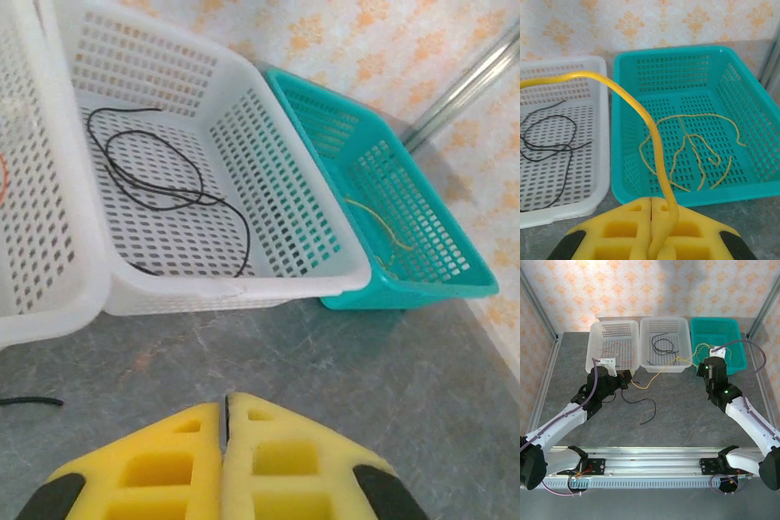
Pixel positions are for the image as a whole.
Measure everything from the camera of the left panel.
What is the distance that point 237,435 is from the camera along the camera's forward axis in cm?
7.2

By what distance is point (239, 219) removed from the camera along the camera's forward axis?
19.80 inches

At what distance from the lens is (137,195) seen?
1.403 feet

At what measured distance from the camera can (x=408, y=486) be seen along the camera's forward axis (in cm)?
42.2

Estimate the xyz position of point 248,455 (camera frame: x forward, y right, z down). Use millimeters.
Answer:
(67, -2, 31)

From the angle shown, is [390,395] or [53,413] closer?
[53,413]

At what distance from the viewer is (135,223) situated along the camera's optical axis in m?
0.404

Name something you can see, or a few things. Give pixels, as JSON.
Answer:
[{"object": "thin black cable", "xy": [167, 195]}, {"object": "orange-red cable", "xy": [5, 178]}]

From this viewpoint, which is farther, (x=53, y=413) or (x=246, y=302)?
(x=246, y=302)

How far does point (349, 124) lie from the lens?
700 millimetres

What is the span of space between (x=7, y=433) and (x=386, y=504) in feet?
0.888

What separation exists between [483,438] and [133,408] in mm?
449

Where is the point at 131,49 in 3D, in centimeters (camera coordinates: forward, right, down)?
(45.9, -14.2, -23.3)

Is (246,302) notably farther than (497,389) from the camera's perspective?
No

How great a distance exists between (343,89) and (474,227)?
0.328m

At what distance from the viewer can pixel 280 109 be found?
502 mm

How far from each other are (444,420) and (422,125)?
0.528 m

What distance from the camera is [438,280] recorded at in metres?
0.612
